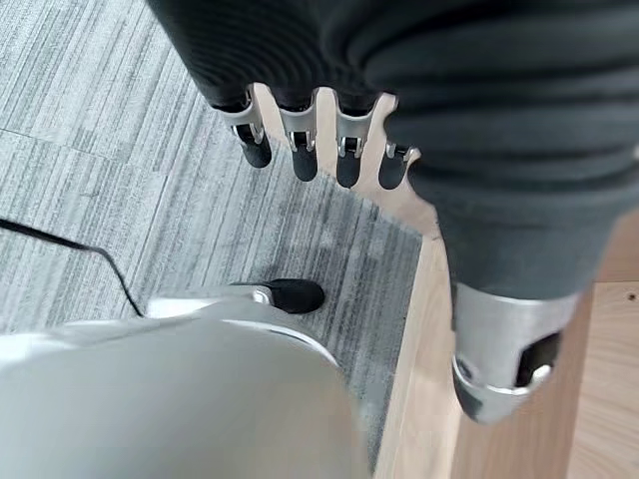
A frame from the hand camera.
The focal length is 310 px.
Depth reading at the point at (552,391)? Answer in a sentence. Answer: In camera coordinates, the point at (552,391) has a depth of 0.574 m.
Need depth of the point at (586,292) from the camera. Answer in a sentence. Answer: The camera depth at the point at (586,292) is 0.602 m.
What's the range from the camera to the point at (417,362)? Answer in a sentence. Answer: The z-distance from the camera to the point at (417,362) is 0.547 m.
